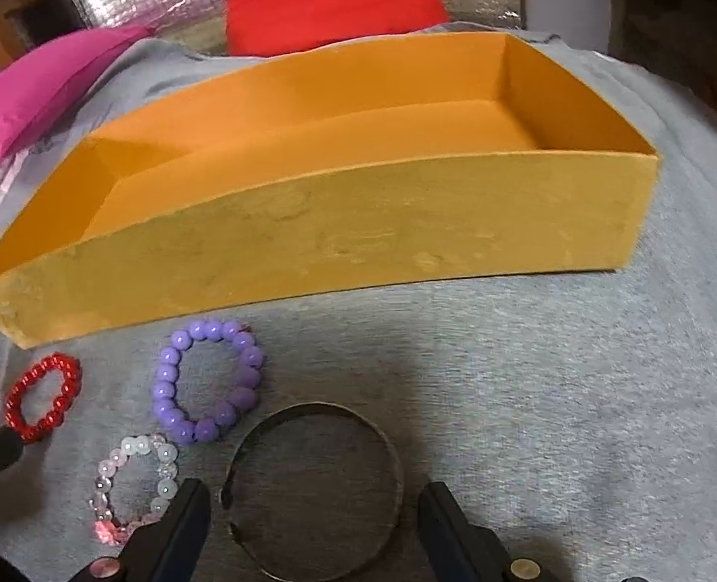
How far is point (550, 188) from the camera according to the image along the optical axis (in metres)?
0.14

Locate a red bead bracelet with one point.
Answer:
(67, 368)

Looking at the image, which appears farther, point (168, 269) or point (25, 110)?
point (25, 110)

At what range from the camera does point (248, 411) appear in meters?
0.15

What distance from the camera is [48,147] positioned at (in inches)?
19.05

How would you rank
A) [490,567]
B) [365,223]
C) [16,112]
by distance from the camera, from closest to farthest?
[490,567]
[365,223]
[16,112]

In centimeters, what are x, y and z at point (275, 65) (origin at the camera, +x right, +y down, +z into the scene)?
(-5.6, -17.8, 28.1)

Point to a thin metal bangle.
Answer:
(397, 475)

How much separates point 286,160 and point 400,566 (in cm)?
25.3

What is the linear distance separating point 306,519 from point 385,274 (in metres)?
0.10

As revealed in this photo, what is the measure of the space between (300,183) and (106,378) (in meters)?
0.14

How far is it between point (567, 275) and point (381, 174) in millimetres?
97

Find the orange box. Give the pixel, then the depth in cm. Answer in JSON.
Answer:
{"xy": [303, 245], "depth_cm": 16.3}

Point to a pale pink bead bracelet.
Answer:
[132,444]

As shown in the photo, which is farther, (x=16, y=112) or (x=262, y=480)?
(x=16, y=112)

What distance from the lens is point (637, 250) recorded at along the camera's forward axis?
176 millimetres

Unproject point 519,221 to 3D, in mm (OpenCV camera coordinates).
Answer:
(63, -29, 152)

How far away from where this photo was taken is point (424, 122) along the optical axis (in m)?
0.28

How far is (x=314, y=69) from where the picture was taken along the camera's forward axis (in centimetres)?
28.6

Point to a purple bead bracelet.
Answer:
(169, 387)

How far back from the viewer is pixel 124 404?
0.16m

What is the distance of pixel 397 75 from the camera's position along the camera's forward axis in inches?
11.41
